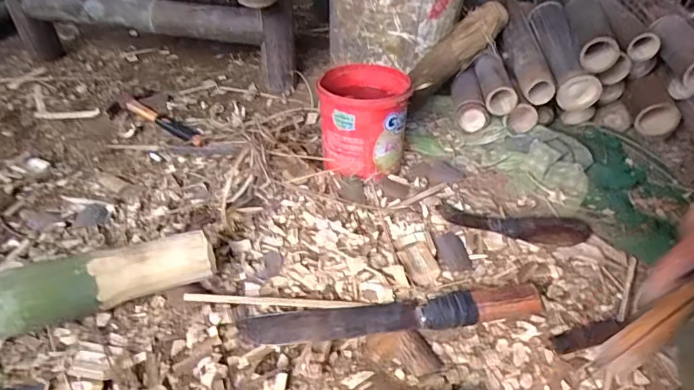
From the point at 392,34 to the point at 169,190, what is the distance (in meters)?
0.50

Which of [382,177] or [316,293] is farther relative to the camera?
[382,177]

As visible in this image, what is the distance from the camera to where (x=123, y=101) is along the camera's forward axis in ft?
3.09

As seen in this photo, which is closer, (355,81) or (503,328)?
(503,328)

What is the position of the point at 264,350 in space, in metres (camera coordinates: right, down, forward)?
(-0.091, 0.173, 0.529)

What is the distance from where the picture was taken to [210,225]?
663 mm

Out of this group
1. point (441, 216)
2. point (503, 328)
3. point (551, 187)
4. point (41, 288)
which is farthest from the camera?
point (551, 187)

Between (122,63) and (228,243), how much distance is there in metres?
0.69

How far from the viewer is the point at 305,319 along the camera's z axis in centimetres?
54.8

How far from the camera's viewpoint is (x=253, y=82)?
1035 mm

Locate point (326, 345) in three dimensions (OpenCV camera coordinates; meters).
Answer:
(-0.023, 0.170, 0.536)

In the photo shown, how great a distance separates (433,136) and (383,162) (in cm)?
18.3

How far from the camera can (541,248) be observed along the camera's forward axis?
0.67 m

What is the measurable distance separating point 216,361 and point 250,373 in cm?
3.9

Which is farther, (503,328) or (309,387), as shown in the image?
(503,328)

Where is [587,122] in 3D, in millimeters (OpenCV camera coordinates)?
(484, -145, 955)

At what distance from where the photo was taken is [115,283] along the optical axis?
513 mm

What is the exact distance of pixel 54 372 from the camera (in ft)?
1.60

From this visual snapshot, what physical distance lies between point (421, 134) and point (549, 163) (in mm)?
224

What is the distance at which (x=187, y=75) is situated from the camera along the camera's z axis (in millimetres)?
1066

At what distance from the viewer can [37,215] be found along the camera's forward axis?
68.8 cm

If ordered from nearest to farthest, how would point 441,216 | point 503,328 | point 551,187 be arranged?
point 503,328 → point 441,216 → point 551,187

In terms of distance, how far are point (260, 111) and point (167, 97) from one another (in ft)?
0.68
